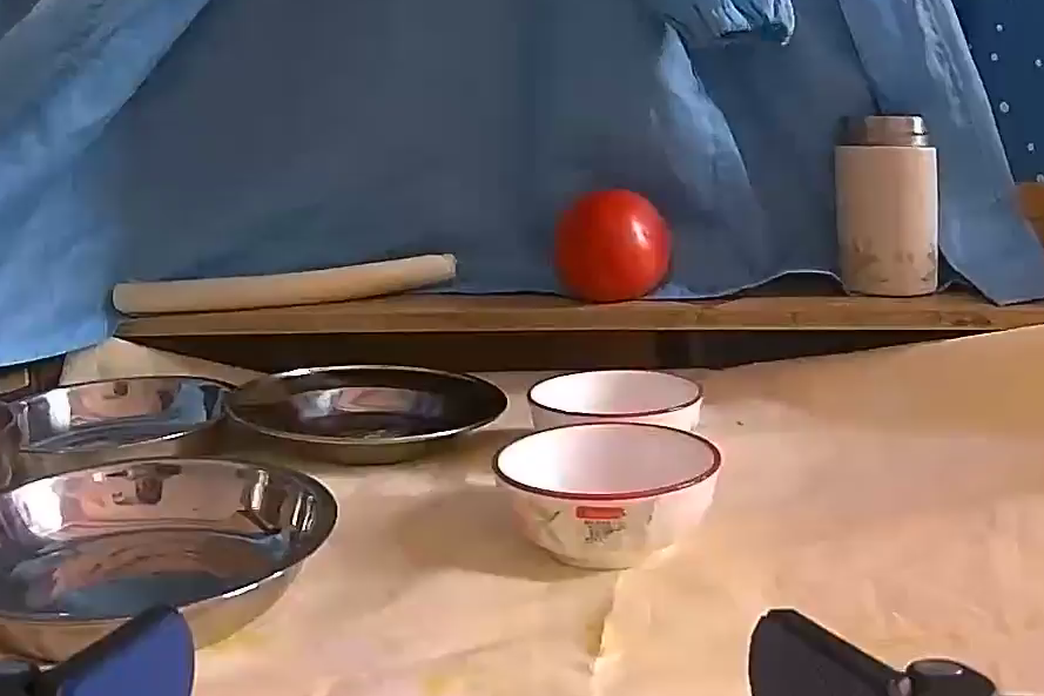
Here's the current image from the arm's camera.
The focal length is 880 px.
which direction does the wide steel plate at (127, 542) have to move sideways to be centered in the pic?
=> right
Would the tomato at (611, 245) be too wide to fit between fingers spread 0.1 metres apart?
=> no
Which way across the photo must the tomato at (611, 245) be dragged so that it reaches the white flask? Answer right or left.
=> right
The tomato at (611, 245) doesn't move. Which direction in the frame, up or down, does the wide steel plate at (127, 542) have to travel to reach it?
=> up
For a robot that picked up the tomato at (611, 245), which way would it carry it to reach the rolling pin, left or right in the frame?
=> left
